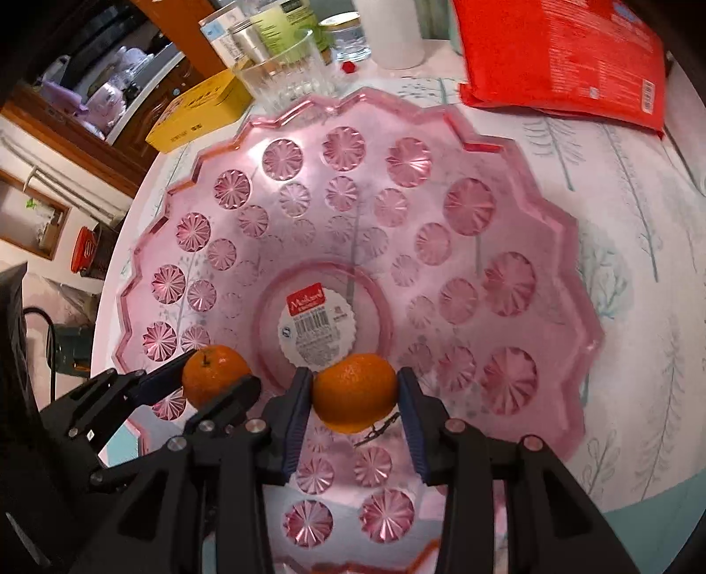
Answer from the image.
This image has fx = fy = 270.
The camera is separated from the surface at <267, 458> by 6.7cm.
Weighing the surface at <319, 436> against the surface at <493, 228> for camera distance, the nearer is the surface at <493, 228>.
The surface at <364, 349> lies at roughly 16.1cm from the camera.
